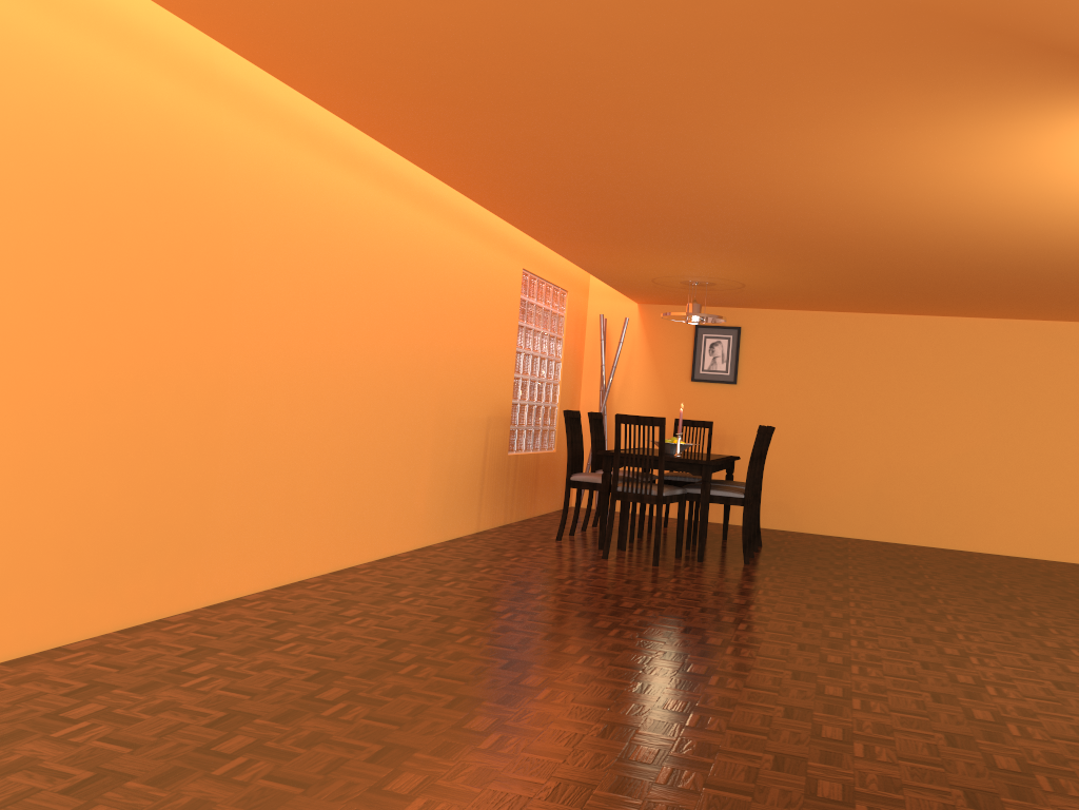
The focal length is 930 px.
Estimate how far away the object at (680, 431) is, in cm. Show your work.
Endpoints: (682, 404), (678, 453)
Actual size ≈ 32.0 cm
Size in pixels = √((682 − 678)² + (453 − 404)²) = 49 px
Depth = focal length × actual size ÷ size in pixels = 930 × 32.0 ÷ 49 = 607.3 cm
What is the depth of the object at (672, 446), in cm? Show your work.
Endpoints: (651, 444), (693, 448)
Actual size ≈ 26.9 cm
Size in pixels = √((693 − 651)² + (448 − 444)²) = 42 px
Depth = focal length × actual size ÷ size in pixels = 930 × 26.9 ÷ 42 = 595.6 cm
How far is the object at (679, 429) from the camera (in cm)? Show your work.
Endpoints: (680, 402), (677, 454)
Actual size ≈ 31.4 cm
Size in pixels = √((680 − 677)² + (454 − 402)²) = 52 px
Depth = focal length × actual size ÷ size in pixels = 930 × 31.4 ÷ 52 = 561.6 cm
